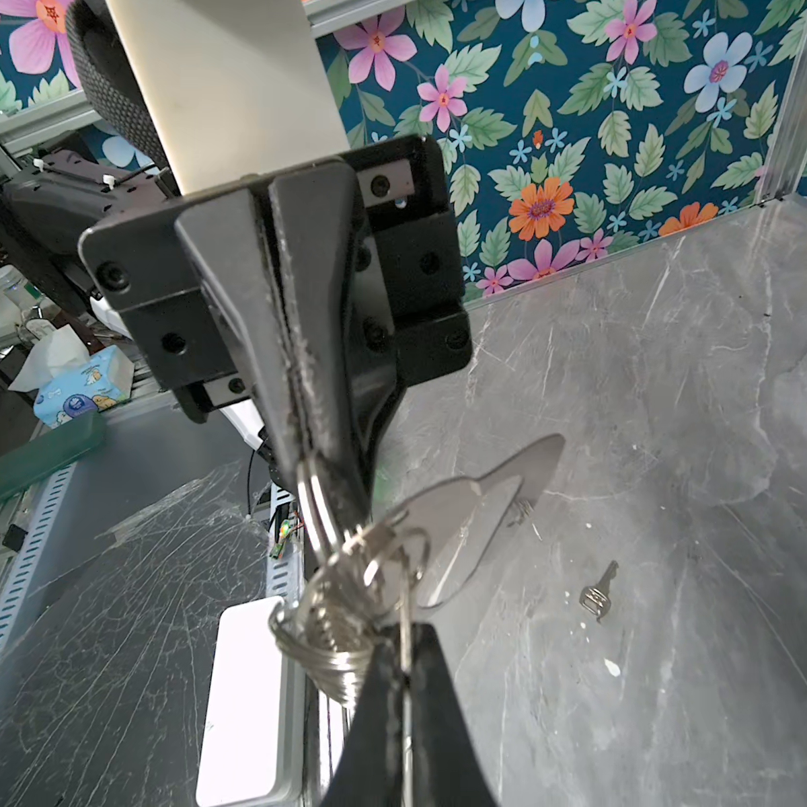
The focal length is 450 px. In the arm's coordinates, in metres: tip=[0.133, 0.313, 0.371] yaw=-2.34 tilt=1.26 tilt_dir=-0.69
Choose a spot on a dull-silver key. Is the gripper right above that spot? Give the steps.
Dull-silver key: pixel (596, 600)
Where the gripper would land: (400, 648)
Error right in the image ~ 0.095 m
Error up in the image ~ 0.131 m
Image right, in the arm's axes = (cos(yaw), sin(yaw)) = (cos(-2.34), sin(-2.34)) = (-0.696, -0.718)
Image up, in the arm's axes = (-sin(yaw), cos(yaw)) = (0.718, -0.696)
Move = error right * image right + error up * image up = 0.095 * (-0.696, -0.718) + 0.131 * (0.718, -0.696) = (0.028, -0.159) m
Target = tip + move = (0.133, 0.313) + (0.028, -0.159) = (0.161, 0.154) m
Distance to move = sqrt(0.028**2 + (-0.159)**2) = 0.161 m
Lined up (within 0.02 m)? 0.161 >= 0.02, so no
